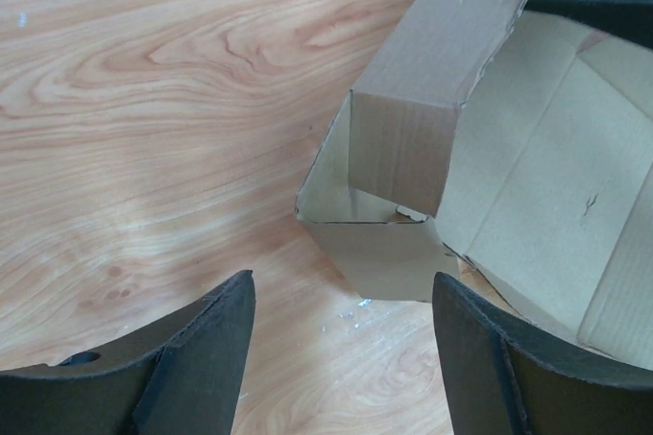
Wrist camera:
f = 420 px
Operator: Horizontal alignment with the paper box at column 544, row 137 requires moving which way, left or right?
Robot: right
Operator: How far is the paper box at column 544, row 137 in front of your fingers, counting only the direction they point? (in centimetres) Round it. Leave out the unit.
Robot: 14
